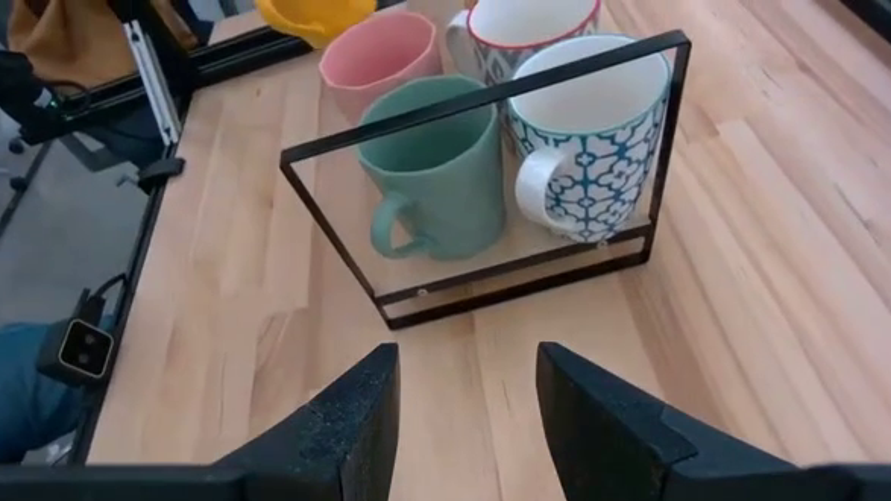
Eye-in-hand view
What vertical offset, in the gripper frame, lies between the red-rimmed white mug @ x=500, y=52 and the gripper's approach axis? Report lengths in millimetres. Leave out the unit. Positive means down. -79
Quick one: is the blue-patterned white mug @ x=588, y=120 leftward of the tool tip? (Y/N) N.
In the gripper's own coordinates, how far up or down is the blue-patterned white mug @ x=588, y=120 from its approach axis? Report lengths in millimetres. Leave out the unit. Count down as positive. -42
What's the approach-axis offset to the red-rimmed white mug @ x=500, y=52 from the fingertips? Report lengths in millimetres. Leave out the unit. 239
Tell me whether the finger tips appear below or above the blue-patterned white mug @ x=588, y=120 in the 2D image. Below.
